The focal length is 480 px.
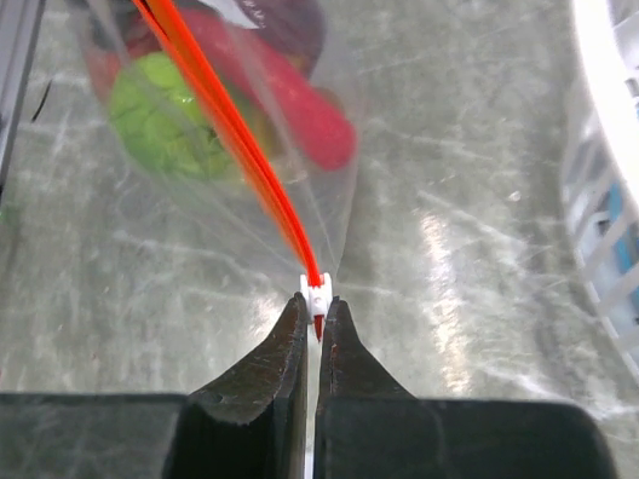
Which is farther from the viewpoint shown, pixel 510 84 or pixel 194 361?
pixel 510 84

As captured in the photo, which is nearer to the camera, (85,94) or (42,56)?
(85,94)

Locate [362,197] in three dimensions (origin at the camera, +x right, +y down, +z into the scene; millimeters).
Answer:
(32, -31, 355)

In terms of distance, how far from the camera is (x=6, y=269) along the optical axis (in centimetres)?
40.4

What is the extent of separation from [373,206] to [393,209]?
0.016 meters

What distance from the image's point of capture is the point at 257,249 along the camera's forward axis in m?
0.356

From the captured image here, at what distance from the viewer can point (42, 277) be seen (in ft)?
1.286

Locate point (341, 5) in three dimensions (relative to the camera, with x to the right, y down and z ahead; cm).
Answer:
(2.0, -21.1, 43.3)

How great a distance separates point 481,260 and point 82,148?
1.171 feet

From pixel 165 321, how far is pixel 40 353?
0.104 meters

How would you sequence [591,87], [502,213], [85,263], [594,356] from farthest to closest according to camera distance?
[85,263]
[502,213]
[594,356]
[591,87]

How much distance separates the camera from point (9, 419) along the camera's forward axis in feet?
0.110

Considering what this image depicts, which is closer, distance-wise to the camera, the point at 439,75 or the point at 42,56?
the point at 439,75

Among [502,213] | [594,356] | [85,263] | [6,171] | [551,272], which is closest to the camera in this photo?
[594,356]

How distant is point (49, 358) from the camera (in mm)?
362

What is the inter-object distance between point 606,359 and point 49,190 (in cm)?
45.3

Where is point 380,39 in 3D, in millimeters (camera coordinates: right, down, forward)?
(52, -171, 408)

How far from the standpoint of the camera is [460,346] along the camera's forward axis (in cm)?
29.9

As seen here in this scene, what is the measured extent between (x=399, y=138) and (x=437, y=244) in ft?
0.303

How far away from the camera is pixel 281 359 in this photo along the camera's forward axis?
0.309 ft

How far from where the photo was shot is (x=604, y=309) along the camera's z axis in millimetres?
257

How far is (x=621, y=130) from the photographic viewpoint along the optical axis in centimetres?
16.4

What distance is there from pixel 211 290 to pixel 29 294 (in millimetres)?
159
